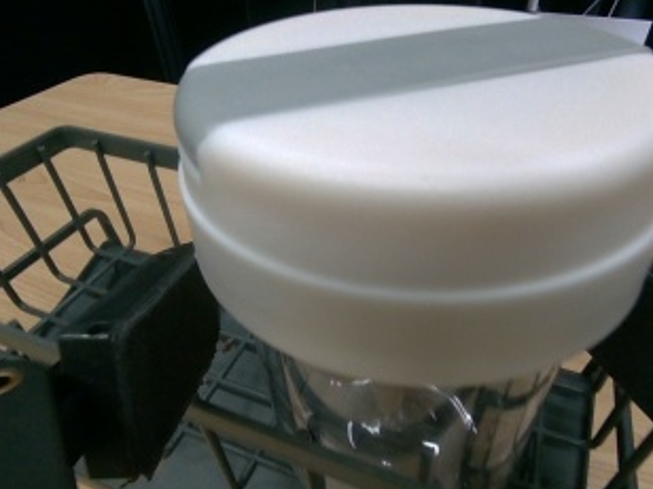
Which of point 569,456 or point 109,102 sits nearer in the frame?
point 569,456

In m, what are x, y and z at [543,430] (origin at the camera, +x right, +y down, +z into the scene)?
(0.075, 0.065, 0.155)

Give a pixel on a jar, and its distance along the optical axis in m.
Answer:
(431, 204), 0.043 m

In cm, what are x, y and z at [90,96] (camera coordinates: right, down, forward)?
(-25.2, -15.9, 50.8)

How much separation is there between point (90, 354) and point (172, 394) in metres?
0.018

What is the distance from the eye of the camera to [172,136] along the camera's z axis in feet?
1.387

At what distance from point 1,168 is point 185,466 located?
0.132 metres

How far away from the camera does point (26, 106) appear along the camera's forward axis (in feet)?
1.612

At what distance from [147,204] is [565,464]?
0.298 metres

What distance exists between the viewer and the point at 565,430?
15.6 centimetres

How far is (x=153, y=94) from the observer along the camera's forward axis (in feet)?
1.658

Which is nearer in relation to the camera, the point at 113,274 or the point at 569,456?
the point at 569,456

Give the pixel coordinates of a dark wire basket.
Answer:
(24, 225)

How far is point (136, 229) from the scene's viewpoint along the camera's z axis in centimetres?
31.4

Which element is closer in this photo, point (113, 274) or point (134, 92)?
point (113, 274)

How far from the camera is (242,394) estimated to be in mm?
183

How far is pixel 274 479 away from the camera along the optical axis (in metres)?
0.164

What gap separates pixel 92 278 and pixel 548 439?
20.1cm

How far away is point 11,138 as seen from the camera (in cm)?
43.4
